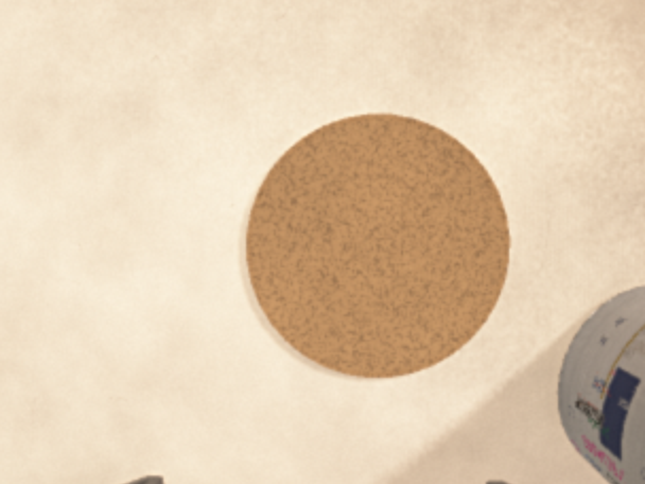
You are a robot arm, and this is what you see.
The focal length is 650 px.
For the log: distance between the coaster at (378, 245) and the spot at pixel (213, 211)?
About 5.7 cm
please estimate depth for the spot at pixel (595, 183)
About 21.7 cm
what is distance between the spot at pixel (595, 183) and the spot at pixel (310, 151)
About 10.2 cm
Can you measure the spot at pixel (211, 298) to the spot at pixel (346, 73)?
About 9.0 cm
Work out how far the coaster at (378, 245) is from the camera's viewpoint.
About 21.6 cm
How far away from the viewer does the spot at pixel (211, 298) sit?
About 22.1 cm
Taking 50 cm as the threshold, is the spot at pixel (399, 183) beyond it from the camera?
Nope
